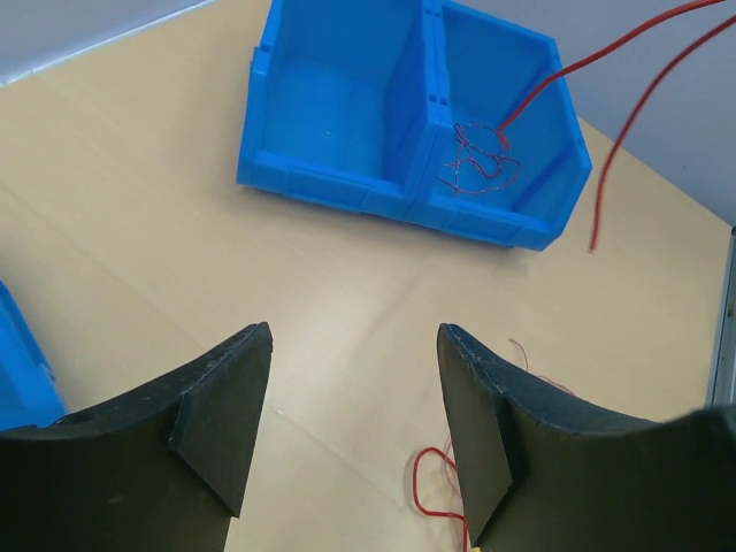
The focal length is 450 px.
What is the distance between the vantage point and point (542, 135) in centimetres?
47.3

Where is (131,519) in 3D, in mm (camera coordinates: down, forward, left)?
(35, 66, 35)

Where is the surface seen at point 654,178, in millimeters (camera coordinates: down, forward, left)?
(-149, 642, -408)

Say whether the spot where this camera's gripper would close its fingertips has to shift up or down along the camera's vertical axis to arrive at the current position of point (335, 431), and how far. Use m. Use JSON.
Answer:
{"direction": "down", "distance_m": 0.094}

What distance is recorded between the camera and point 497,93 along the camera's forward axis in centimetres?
55.0

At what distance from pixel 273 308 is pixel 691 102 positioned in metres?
0.619

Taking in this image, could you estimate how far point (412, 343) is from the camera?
0.389m

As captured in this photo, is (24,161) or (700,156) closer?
(24,161)

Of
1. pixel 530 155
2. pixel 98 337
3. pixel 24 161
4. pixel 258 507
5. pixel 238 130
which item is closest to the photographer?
pixel 258 507

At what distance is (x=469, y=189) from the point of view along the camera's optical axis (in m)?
0.501

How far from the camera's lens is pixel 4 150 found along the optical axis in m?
0.360

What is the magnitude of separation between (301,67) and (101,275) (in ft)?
1.065

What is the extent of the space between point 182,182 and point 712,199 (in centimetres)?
72.4

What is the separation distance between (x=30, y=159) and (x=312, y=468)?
0.335m

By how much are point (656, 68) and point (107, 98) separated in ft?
2.166

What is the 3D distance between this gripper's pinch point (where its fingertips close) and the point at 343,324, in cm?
22.9

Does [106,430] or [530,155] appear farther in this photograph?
[530,155]

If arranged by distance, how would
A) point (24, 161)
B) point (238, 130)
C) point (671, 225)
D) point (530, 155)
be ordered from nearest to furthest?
point (24, 161) → point (238, 130) → point (530, 155) → point (671, 225)

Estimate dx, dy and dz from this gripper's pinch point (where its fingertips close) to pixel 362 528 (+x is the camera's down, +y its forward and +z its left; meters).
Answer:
(0.153, 0.157, 0.000)

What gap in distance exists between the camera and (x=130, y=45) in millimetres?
458

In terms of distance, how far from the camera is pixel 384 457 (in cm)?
33.5

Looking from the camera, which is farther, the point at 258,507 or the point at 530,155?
the point at 530,155

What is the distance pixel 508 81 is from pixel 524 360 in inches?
13.23

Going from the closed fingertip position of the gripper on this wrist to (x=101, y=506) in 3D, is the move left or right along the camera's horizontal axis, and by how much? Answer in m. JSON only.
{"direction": "left", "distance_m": 0.030}

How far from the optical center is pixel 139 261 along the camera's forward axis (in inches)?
13.77

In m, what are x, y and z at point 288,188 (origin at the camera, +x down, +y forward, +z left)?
(-0.081, 0.386, 0.071)

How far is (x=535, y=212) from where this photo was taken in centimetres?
45.9
